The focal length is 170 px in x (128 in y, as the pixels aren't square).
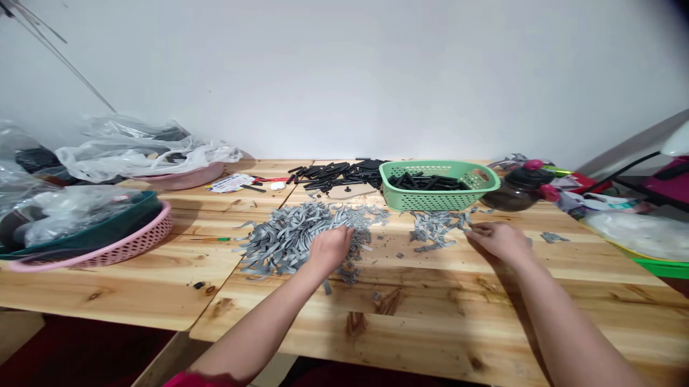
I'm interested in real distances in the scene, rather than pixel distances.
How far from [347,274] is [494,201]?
1.575 feet

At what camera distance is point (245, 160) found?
86.1cm

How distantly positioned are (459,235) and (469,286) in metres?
0.140

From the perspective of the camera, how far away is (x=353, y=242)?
1.279 feet

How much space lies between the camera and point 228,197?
0.581 meters

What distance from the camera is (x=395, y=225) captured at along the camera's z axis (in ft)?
1.436

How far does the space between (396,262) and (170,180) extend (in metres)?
0.802

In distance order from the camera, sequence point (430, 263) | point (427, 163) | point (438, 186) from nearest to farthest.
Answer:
1. point (430, 263)
2. point (438, 186)
3. point (427, 163)

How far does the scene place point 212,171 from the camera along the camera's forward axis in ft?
2.204

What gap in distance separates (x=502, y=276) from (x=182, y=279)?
629 millimetres

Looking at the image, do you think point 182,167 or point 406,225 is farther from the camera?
point 182,167

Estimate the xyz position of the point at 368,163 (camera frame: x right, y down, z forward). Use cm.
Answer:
(9.7, -16.8, 73.8)

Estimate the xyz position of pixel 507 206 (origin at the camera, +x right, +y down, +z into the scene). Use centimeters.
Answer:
(44.4, 5.1, 46.3)

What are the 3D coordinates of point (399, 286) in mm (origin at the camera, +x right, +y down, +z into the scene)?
(96, 229, 306)

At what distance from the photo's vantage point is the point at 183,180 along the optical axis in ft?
1.997

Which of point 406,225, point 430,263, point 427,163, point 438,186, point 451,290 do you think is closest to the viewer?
point 451,290

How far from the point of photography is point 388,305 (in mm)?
282

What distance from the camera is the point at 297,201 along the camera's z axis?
0.541 metres

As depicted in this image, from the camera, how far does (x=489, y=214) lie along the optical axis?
0.456 m

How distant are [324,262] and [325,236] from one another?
5.8 centimetres

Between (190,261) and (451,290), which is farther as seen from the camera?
(190,261)

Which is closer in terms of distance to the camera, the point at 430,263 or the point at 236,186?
the point at 430,263

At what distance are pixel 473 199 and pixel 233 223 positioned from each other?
2.094 feet
